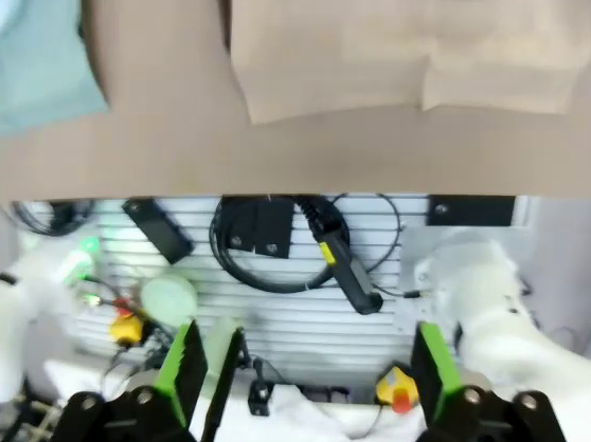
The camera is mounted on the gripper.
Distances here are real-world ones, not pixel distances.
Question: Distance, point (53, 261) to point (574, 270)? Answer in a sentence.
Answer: Point (53, 261) and point (574, 270) sit about 76.2 inches from each other.

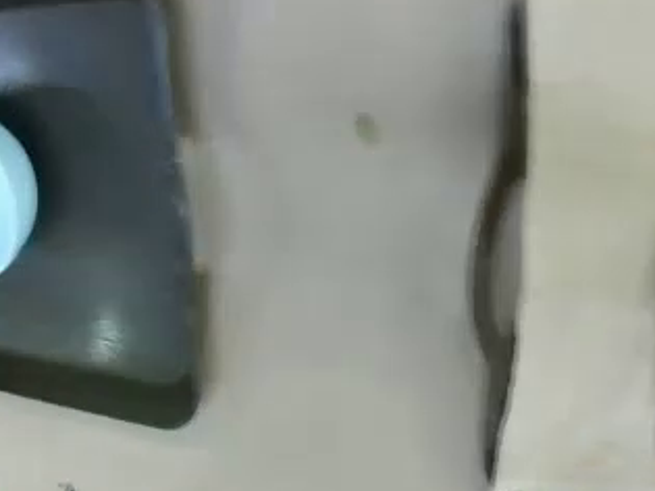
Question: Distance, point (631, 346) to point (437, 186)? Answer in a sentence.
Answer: Point (631, 346) and point (437, 186) sit about 5.2 inches from each other.

